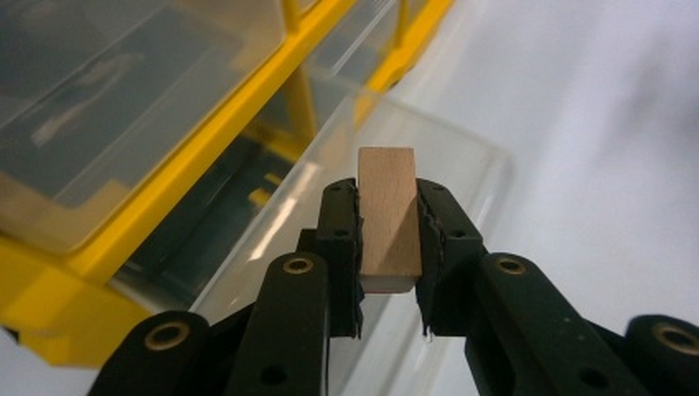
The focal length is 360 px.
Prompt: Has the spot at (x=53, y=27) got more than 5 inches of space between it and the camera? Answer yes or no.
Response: No

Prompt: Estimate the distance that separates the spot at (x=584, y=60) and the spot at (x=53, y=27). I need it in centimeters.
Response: 36.5 centimeters

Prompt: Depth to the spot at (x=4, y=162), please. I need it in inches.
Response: 3.1 inches

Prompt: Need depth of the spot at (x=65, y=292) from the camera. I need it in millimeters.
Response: 96 millimeters

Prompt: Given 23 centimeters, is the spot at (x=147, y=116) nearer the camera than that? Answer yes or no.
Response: Yes

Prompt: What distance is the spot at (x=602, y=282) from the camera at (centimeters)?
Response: 22.1 centimeters

